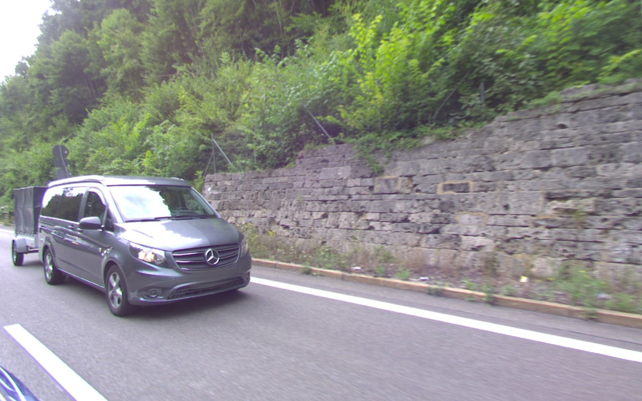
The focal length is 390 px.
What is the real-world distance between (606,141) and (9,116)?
92.0m

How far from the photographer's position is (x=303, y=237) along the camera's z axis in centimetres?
929

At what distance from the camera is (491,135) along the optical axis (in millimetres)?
6915

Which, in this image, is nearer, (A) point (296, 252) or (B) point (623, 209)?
(B) point (623, 209)

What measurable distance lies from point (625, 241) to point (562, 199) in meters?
1.00

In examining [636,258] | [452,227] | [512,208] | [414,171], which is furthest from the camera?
[414,171]

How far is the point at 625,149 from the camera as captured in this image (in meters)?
5.54

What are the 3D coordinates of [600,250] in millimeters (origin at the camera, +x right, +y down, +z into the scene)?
(3925, 683, 5427)

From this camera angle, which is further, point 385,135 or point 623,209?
point 385,135

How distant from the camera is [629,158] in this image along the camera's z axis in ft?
18.0

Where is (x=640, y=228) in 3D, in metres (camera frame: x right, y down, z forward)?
(4.33, 0.36, 5.22)

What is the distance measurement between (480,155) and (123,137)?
18.6 meters

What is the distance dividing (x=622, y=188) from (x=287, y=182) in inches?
279

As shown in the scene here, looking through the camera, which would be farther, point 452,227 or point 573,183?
point 452,227

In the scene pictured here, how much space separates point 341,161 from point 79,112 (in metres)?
65.1

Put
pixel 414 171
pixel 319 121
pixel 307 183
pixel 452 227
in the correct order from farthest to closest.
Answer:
pixel 319 121
pixel 307 183
pixel 414 171
pixel 452 227

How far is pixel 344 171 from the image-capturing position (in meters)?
9.08

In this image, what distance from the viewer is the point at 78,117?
55.3 meters

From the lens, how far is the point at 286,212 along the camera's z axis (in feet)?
33.1

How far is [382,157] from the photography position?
844 cm

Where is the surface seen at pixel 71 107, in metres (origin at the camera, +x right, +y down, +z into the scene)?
(-33.88, -12.33, 53.98)

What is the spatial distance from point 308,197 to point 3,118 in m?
85.3

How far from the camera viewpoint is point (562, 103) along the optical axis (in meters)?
6.25
